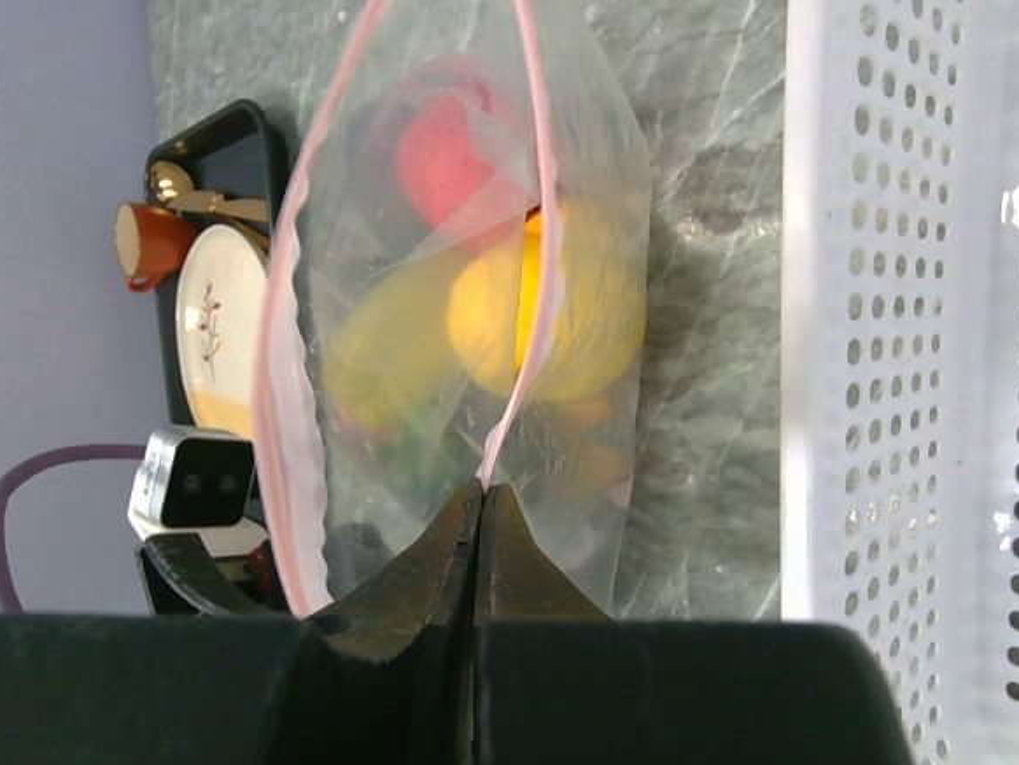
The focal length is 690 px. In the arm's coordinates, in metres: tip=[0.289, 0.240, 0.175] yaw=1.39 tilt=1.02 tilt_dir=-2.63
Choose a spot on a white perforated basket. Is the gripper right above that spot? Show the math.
White perforated basket: pixel (916, 386)
Where the gripper would land: (804, 417)
Offset right in the image ≈ 0.045 m
Offset up in the image ≈ 0.017 m
Image right, in the arm's axes = (cos(yaw), sin(yaw)) = (cos(1.39), sin(1.39)) = (0.180, 0.984)
Image up, in the arm's axes = (-sin(yaw), cos(yaw)) = (-0.984, 0.180)
Move = offset right * image right + offset up * image up = 0.045 * (0.180, 0.984) + 0.017 * (-0.984, 0.180) = (-0.009, 0.047) m
Goal = tip + move = (0.289, 0.240) + (-0.009, 0.047) = (0.280, 0.287) m
Length of the move = sqrt((-0.009)^2 + 0.047^2) = 0.048 m
Lined up (within 0.02 m)? 0.048 >= 0.02, so no
